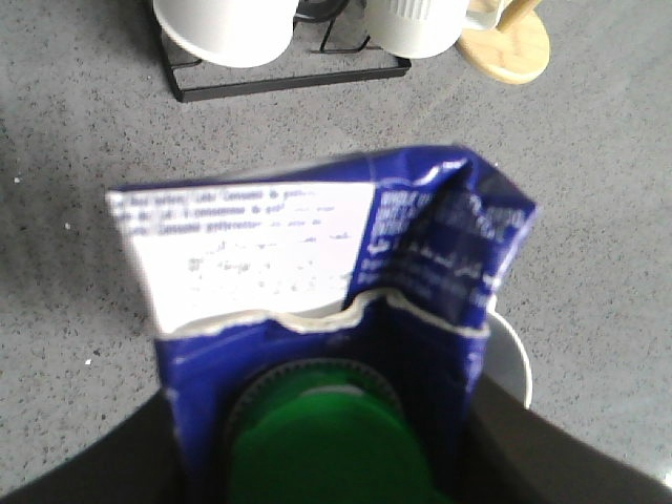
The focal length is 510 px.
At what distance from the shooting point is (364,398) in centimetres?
7.9

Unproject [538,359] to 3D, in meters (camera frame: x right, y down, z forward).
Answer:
(0.172, 0.112, 0.443)

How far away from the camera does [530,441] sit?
7.3cm

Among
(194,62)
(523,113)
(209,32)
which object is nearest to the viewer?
(209,32)

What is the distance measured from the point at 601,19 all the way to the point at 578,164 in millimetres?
227

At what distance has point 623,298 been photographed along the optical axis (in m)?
0.496

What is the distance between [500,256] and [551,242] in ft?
1.510

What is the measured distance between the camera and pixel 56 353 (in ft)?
1.067

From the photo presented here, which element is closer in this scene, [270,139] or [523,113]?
[270,139]

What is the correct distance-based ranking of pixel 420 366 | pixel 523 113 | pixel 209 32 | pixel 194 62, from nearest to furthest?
pixel 420 366 < pixel 209 32 < pixel 194 62 < pixel 523 113

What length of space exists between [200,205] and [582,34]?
0.674m

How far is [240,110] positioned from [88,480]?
0.396 meters

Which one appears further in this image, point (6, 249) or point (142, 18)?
point (142, 18)

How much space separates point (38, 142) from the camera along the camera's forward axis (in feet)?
1.204

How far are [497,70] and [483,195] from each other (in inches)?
20.29

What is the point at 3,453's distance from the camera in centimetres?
29.8

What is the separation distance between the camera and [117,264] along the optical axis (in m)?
0.357

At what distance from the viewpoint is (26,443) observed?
0.303 m

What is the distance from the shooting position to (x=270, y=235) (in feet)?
0.230

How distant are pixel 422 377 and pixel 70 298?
31.6 cm

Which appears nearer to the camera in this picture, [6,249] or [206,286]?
[206,286]

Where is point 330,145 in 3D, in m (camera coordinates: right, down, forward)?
(-0.006, -0.073, 0.454)

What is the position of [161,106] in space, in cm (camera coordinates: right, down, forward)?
(-14.0, -9.7, 41.3)
